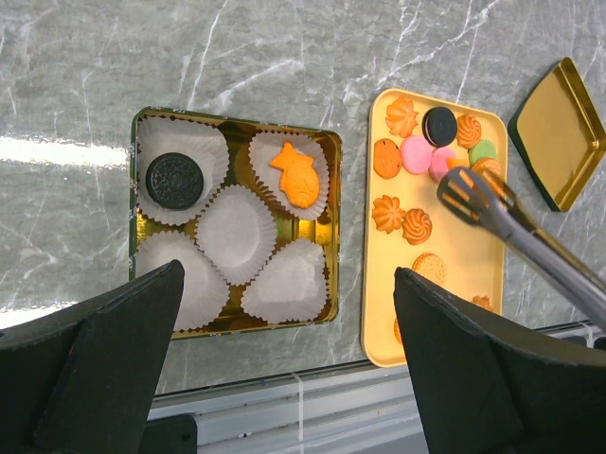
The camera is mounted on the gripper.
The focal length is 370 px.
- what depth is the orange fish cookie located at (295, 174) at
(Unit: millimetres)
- 345 millimetres.
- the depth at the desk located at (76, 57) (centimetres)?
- 28.4 centimetres.
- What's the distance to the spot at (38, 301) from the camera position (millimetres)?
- 277 millimetres.
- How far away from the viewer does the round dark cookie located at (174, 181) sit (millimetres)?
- 298 millimetres.
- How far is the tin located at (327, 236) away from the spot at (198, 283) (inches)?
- 4.9 inches.
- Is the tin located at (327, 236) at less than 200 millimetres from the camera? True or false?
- False.
